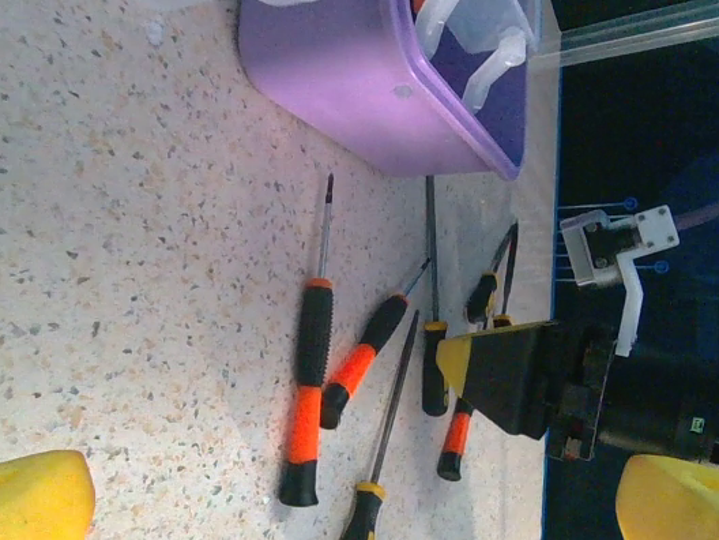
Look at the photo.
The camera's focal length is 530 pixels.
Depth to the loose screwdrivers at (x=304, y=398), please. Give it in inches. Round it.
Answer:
Approximately 9 inches.
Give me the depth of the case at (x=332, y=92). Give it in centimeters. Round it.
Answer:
Approximately 20 centimeters.
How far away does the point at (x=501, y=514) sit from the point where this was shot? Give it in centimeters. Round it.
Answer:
Approximately 50 centimeters.
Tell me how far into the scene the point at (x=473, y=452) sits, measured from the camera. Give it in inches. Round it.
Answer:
Approximately 17 inches.
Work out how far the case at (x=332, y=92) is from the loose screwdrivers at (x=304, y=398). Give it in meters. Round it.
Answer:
Approximately 0.12 meters.
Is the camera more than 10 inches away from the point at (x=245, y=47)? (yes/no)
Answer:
No.
